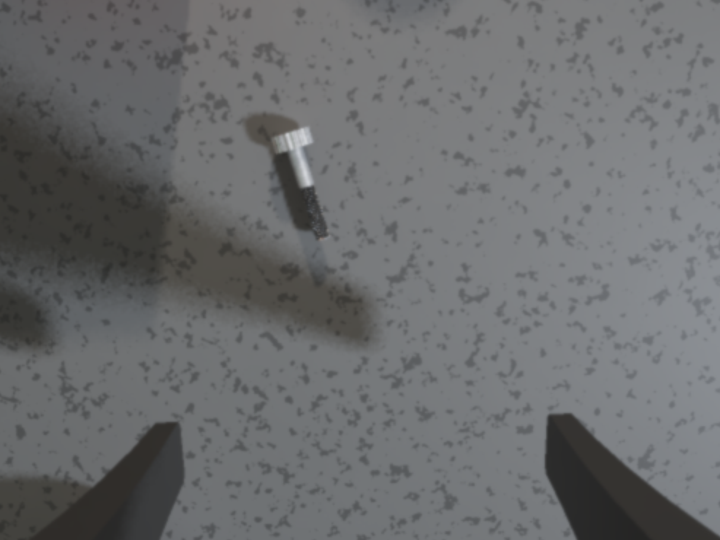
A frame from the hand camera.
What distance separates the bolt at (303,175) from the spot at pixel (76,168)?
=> 6 cm
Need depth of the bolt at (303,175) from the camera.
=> 17 cm
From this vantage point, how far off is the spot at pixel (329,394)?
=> 19 cm
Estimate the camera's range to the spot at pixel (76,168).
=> 18 cm
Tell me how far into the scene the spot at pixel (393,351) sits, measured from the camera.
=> 19 cm
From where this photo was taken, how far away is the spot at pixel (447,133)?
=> 18 cm
